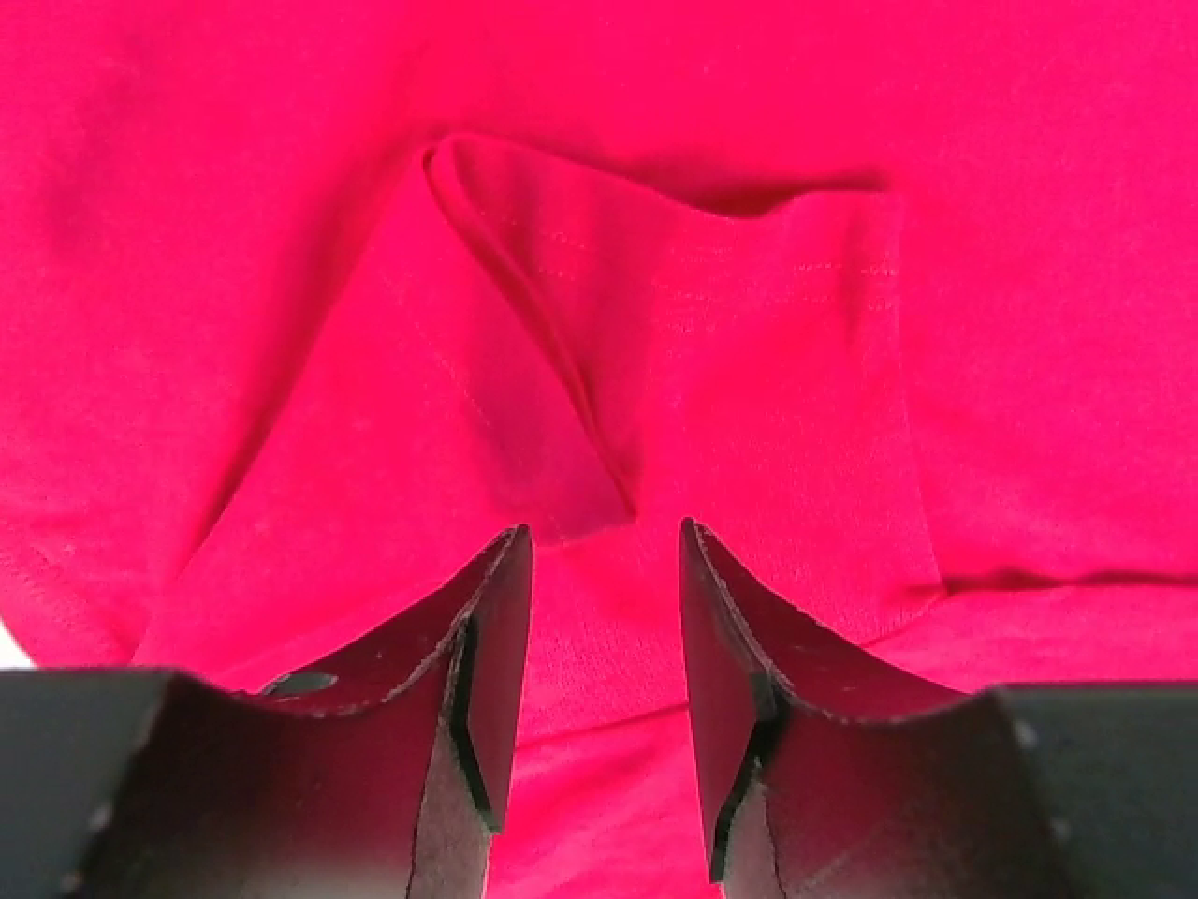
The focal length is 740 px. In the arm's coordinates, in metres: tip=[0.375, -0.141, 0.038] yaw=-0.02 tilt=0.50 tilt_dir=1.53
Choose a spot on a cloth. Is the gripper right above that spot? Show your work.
Cloth: pixel (377, 281)
Spot straight below the gripper: (601, 503)
Error right in the picture ≈ -0.045 m
Error up in the picture ≈ 0.050 m
Picture right, in the arm's axes = (cos(yaw), sin(yaw)) = (cos(-0.02), sin(-0.02)) = (1.000, -0.020)
Picture up, in the arm's axes = (-sin(yaw), cos(yaw)) = (0.020, 1.000)
Move = error right * picture right + error up * picture up = -0.045 * (1.000, -0.020) + 0.050 * (0.020, 1.000) = (-0.044, 0.051) m
New position = tip + move = (0.375, -0.141) + (-0.044, 0.051) = (0.331, -0.090) m
Length of the move = sqrt((-0.044)^2 + 0.051^2) = 0.067 m
Lined up (within 0.02 m)? 0.067 >= 0.02, so no
